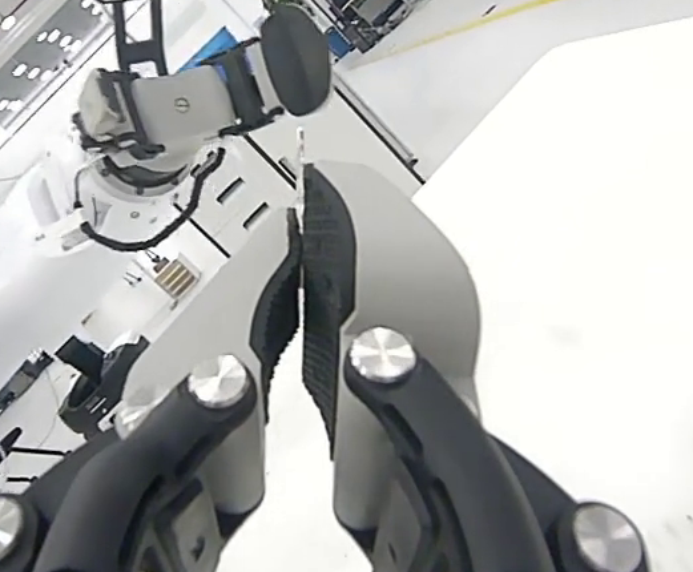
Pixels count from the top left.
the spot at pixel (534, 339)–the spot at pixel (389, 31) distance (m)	6.4
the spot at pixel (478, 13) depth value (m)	4.7
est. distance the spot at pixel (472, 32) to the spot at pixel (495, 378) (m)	4.5
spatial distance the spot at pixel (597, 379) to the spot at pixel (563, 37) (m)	3.2
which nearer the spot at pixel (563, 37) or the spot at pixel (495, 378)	spot at pixel (495, 378)
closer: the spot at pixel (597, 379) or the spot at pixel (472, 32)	spot at pixel (597, 379)
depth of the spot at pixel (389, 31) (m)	6.2
